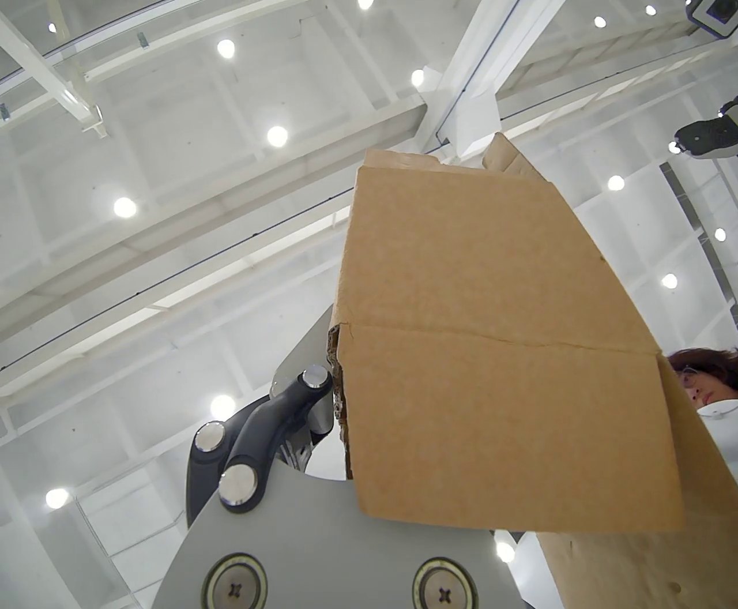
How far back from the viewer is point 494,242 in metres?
0.084

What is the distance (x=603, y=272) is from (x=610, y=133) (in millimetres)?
5571

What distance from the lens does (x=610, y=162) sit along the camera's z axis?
11.298 ft

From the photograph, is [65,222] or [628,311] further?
[65,222]

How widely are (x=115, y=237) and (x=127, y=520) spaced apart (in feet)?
11.744

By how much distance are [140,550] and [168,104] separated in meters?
5.628

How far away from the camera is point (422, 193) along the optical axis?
0.314ft

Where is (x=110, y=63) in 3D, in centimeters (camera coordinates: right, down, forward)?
(-244.8, -242.7, 256.6)

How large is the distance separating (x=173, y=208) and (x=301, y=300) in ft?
5.902

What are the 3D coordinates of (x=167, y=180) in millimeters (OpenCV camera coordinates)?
(-2161, -1403, 3196)

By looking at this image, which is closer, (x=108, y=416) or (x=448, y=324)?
(x=448, y=324)

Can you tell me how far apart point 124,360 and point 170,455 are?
1374 millimetres

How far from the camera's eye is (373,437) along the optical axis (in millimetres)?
58

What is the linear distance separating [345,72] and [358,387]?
4.180 m

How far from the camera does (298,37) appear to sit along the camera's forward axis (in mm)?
3217

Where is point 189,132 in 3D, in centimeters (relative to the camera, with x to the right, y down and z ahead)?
(-189.8, -196.8, 317.2)

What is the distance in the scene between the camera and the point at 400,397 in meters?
0.062

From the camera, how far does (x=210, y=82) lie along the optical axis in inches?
123.52

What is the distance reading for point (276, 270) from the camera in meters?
3.658

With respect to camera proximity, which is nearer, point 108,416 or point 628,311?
point 628,311

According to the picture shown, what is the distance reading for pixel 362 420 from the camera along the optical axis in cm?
6.0
